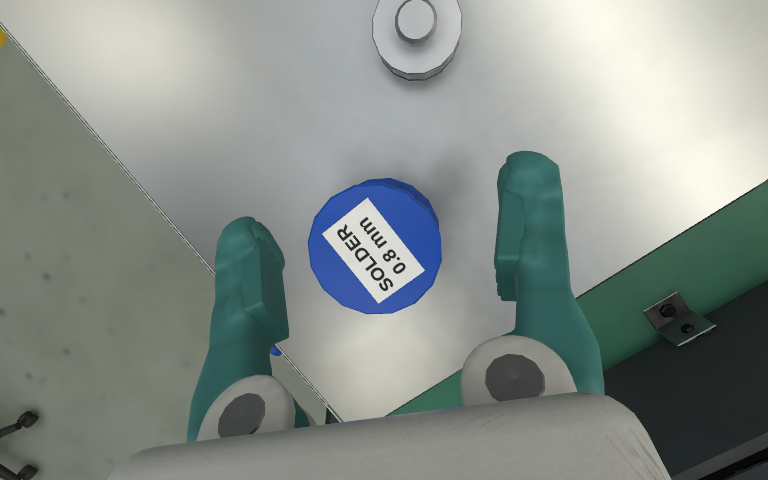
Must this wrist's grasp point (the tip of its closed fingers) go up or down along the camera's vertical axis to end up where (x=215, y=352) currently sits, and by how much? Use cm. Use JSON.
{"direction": "down", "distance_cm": 3.5}

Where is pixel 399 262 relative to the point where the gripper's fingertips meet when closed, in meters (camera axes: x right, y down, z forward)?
(0.007, 0.019, 0.041)

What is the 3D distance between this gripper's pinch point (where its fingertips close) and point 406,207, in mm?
37

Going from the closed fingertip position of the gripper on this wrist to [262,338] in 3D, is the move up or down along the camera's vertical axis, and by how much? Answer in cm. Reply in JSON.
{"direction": "down", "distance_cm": 3.4}

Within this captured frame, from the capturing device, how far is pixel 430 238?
16.0cm

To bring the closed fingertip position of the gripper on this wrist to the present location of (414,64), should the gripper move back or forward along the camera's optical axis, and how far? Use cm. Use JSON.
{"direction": "forward", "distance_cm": 4.5}

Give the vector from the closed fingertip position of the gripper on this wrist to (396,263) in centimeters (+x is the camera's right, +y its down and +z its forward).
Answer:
(0.6, 1.9, 4.1)

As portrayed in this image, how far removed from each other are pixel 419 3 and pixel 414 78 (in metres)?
0.033

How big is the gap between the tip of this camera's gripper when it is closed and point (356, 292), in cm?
5.8

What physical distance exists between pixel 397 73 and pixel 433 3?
1.30 inches

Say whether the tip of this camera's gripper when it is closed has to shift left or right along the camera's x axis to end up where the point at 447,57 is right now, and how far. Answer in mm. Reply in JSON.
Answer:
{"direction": "right", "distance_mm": 29}

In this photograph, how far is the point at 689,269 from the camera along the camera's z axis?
278 mm

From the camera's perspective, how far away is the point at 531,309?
0.240 feet

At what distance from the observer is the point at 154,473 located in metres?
0.051

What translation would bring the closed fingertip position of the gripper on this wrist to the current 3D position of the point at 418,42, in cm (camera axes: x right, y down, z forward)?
(1.5, -7.5, 3.7)

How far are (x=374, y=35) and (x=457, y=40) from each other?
0.037 metres

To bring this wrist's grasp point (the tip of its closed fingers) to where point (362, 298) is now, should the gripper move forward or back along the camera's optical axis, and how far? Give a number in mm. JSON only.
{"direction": "forward", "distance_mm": 47}

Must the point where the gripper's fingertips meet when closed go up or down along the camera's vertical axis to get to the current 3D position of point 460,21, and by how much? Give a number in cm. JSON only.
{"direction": "up", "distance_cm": 8.5}

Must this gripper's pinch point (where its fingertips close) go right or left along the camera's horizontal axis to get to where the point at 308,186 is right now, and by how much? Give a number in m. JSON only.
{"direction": "left", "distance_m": 0.040}

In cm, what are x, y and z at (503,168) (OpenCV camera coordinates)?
(3.4, -2.0, 10.6)
